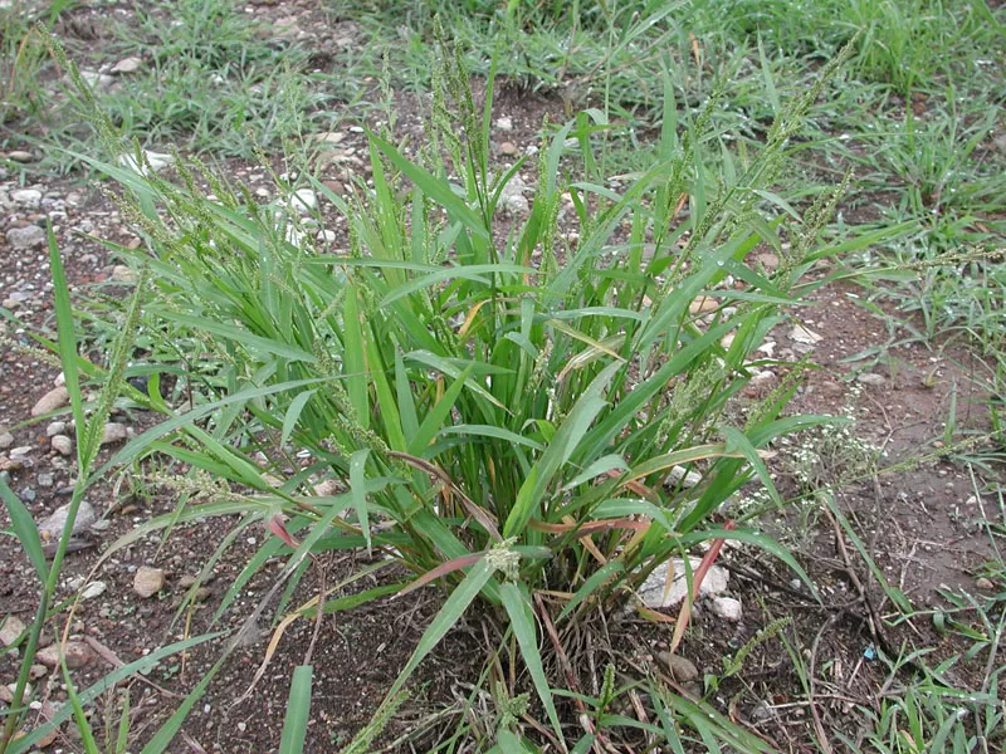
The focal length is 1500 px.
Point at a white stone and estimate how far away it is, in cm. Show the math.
Position in the image: (680, 583)
Endpoints: (639, 591), (729, 574)
Span in the image = √((729 − 639)² + (591 − 574)²) = 92 px
Real span ≈ 8.2 cm
Distance = focal length × real span / span in the image = 1500 × 8.2 / 92 = 133.7 cm
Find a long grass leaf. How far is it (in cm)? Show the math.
Position in the image: (445, 618)
Endpoints: (387, 698), (488, 562)
Span in the image = √((488 − 387)² + (698 − 562)²) = 169 px
Real span ≈ 11.1 cm
Distance = focal length × real span / span in the image = 1500 × 11.1 / 169 = 98.5 cm
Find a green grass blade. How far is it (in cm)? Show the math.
Position in the image: (528, 645)
Endpoints: (508, 581), (560, 739)
Span in the image = √((560 − 508)² + (739 − 581)²) = 166 px
Real span ≈ 11.1 cm
Distance = focal length × real span / span in the image = 1500 × 11.1 / 166 = 100.3 cm
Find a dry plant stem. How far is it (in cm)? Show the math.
Position in the image: (856, 582)
Endpoints: (826, 508), (883, 646)
Span in the image = √((883 − 826)² + (646 − 508)²) = 149 px
Real span ≈ 13.1 cm
Distance = focal length × real span / span in the image = 1500 × 13.1 / 149 = 131.9 cm
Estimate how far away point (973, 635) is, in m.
1.301
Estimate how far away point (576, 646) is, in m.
1.218
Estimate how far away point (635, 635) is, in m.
1.276
